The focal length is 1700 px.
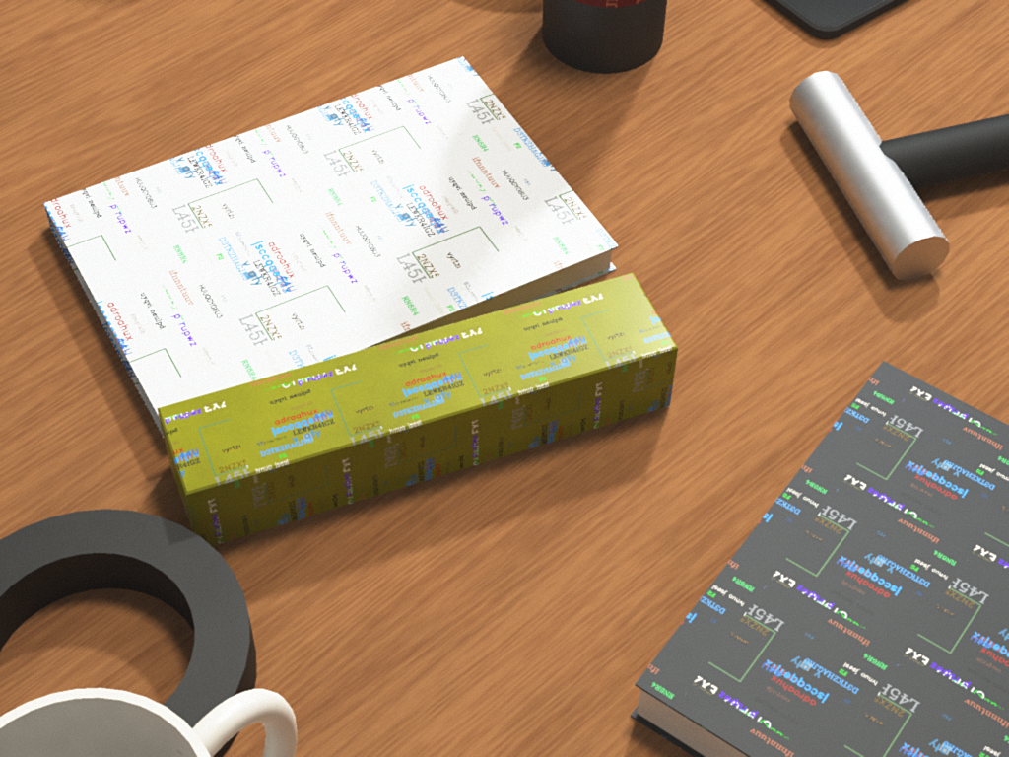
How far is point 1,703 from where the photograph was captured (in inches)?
23.75

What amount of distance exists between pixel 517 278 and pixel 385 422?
0.109 m

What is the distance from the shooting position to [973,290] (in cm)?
73.5

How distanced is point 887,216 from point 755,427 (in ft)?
0.387

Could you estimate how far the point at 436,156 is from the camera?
30.01 inches

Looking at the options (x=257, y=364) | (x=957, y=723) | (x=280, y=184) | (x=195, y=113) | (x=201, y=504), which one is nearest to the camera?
(x=957, y=723)

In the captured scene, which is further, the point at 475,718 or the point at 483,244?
the point at 483,244

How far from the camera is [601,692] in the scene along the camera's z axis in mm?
609

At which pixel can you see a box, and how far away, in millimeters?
(417, 408), 642 millimeters

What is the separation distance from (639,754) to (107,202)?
0.336 metres

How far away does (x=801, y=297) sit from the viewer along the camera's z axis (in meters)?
0.732

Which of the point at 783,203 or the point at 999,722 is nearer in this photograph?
the point at 999,722

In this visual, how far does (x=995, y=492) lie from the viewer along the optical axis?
63.9 cm

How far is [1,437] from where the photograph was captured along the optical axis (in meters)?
0.678

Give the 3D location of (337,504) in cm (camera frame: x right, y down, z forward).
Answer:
(-6.4, 4.8, 65.6)

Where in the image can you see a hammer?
(895, 170)

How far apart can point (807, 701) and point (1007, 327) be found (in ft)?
0.727

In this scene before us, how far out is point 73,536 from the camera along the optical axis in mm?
620

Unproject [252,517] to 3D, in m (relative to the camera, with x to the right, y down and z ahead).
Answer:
(-0.095, 0.053, 0.642)
